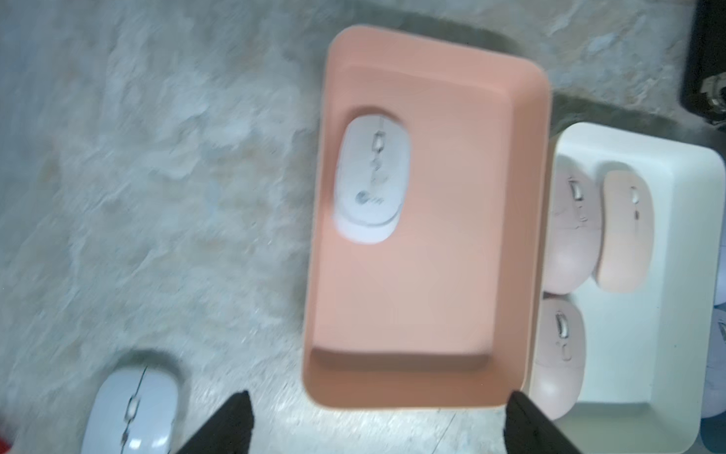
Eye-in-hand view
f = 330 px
Which object, the surface at <128, 129> or the surface at <697, 155>, has more distance to the camera? It's the surface at <697, 155>.
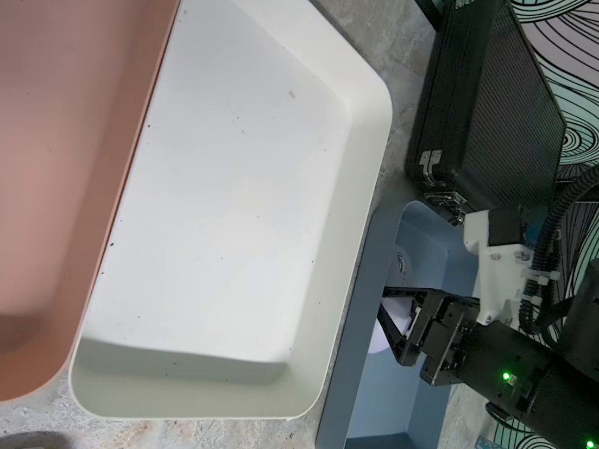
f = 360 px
Which object, the surface at <387, 310> or the surface at <168, 75>, has more distance to the camera? It's the surface at <387, 310>.
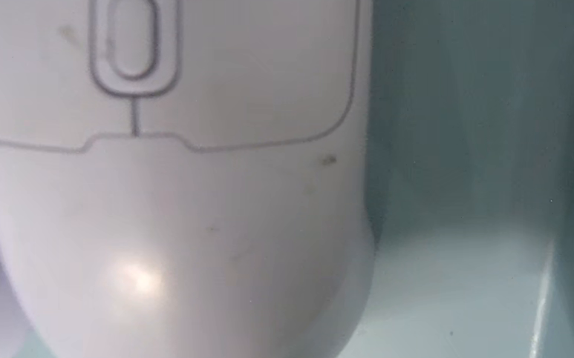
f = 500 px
Which object, the surface at <87, 97> or the surface at <431, 191>, has more distance to the camera? It's the surface at <431, 191>.
